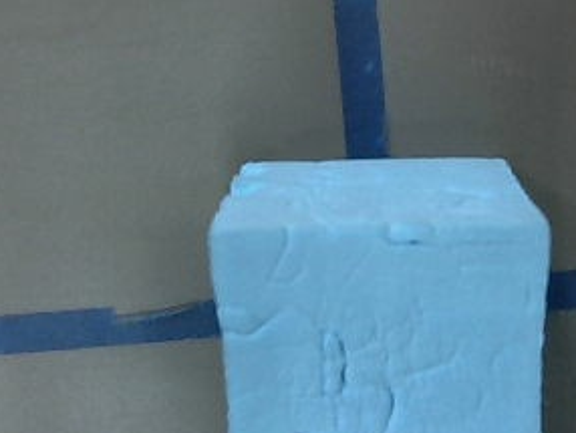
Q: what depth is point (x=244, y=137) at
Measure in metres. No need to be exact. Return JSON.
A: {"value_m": 0.23}
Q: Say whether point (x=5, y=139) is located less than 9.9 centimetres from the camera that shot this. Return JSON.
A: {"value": false}
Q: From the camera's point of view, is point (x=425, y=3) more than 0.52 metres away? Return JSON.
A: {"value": false}
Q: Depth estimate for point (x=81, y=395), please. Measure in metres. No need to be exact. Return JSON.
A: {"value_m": 0.25}
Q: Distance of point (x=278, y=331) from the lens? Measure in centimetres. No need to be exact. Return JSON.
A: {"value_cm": 17}
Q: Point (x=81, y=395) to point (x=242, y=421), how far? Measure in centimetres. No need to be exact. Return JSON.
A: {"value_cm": 8}
